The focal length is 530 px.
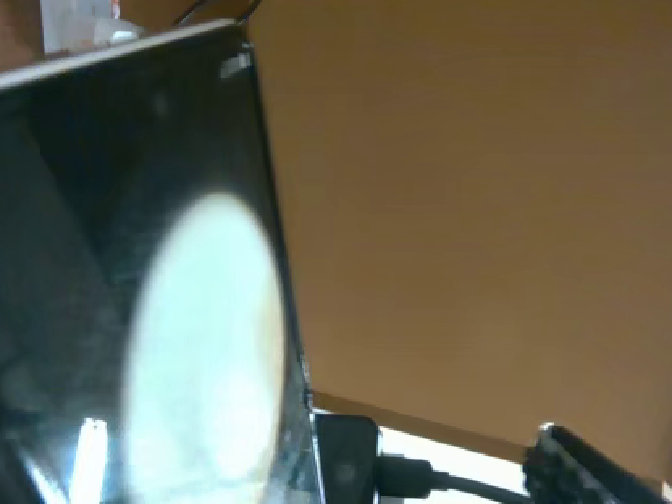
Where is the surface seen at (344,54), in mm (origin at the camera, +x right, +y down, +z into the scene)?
(14, -273, 732)

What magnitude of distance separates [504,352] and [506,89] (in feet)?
1.307

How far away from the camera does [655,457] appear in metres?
0.803

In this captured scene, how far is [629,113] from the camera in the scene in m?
0.662

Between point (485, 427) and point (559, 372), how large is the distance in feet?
0.531

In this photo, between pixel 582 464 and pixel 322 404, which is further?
pixel 322 404

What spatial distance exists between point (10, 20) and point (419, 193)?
1.724ft

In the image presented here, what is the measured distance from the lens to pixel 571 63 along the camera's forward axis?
661mm

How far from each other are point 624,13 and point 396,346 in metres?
0.569

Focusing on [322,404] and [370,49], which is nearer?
[370,49]

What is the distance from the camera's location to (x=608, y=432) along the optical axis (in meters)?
0.810

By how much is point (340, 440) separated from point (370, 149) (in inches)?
23.33

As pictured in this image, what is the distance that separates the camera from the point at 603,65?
65.3 centimetres

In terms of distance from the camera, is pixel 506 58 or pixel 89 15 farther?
pixel 506 58

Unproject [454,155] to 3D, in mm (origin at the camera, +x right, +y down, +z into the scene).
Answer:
(168, -135, 732)

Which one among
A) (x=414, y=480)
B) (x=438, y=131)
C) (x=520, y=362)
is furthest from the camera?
(x=520, y=362)

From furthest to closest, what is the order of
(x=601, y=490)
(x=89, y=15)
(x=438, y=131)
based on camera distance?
(x=438, y=131), (x=89, y=15), (x=601, y=490)

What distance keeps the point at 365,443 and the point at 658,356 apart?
0.720 m

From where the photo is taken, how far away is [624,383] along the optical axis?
2.547 ft

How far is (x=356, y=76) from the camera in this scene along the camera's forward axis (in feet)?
2.416

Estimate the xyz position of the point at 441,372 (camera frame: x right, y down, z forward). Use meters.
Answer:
(0.176, 0.199, 0.850)

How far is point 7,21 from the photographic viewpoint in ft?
1.169

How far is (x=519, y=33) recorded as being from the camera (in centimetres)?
66.6
